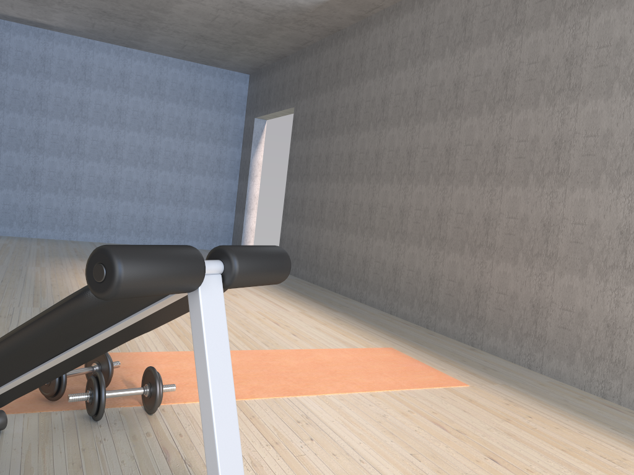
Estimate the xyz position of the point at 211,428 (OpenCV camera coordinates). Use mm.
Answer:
(-179, 324, 929)

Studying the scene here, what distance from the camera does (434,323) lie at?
4.18 m

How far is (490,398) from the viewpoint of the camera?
270cm

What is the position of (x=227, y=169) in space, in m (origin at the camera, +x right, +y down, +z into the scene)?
(-1.39, -1.05, 8.50)

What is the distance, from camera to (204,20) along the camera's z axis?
610 cm

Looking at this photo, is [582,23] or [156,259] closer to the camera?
[156,259]

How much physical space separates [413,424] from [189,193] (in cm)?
662

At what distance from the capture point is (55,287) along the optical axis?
421 cm

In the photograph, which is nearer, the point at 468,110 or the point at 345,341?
the point at 345,341

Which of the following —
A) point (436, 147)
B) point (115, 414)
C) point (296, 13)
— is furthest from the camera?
point (296, 13)

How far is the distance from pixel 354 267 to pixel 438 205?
131 centimetres

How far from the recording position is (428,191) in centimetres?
437

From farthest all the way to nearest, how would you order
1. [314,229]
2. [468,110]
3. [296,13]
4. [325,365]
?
[314,229] → [296,13] → [468,110] → [325,365]

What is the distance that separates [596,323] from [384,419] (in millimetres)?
1466

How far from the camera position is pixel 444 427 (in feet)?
7.39

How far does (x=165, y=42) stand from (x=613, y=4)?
567 cm

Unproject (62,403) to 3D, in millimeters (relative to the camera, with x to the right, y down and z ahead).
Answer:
(-951, 622, 2055)

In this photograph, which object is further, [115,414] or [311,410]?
[311,410]

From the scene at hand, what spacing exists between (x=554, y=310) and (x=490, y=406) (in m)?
0.94

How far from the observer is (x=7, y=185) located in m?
7.20

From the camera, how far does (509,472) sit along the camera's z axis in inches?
74.9

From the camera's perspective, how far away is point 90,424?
1.91 m

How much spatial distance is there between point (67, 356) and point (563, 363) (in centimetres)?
280
